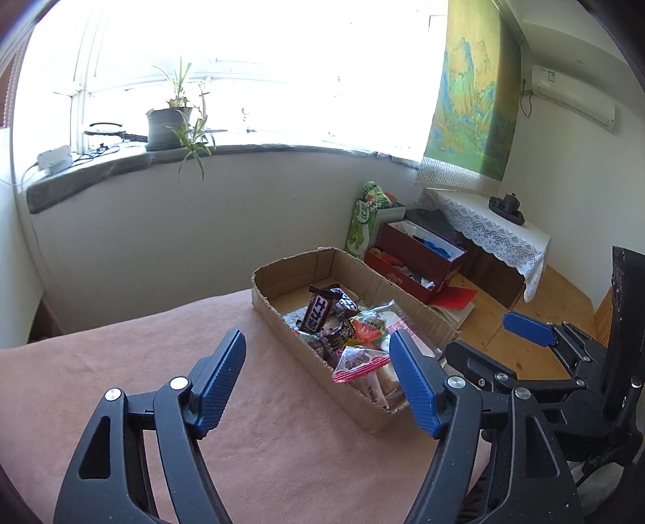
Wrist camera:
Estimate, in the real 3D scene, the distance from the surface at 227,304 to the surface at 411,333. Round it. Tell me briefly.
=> Best guess: 11 in.
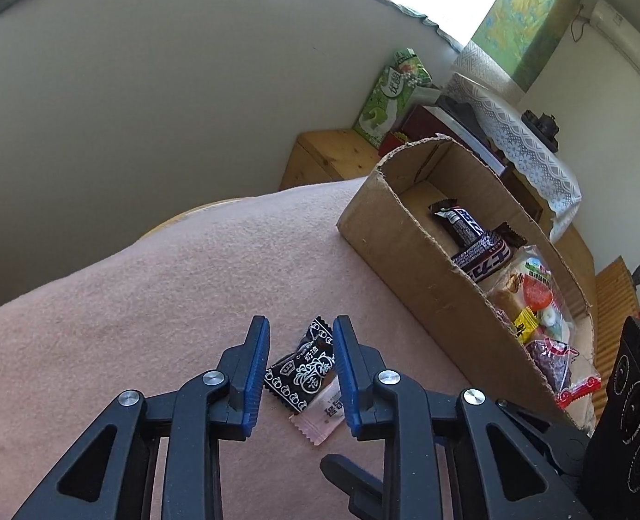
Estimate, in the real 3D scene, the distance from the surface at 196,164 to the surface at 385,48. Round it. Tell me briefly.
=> Best guess: 23 in.
